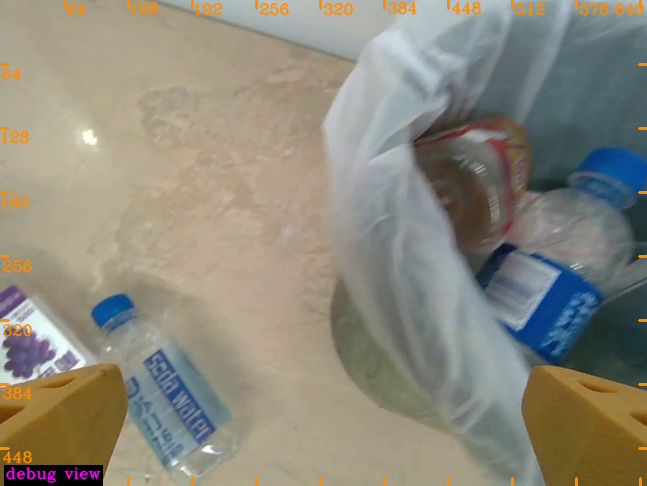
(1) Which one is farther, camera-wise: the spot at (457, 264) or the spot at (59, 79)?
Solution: spot at (59, 79)
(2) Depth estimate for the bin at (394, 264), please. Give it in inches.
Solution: 5.1
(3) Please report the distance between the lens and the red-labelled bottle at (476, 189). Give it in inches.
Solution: 6.9
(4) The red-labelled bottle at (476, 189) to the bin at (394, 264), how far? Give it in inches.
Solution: 2.8
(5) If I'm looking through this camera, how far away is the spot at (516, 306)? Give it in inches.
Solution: 7.5
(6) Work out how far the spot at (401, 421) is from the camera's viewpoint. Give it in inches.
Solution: 14.4
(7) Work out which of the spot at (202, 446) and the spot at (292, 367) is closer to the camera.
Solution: spot at (202, 446)
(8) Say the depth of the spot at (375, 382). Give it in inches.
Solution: 14.5
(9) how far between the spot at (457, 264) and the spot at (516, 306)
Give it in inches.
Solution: 2.8
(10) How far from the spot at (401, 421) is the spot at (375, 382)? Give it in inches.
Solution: 1.7
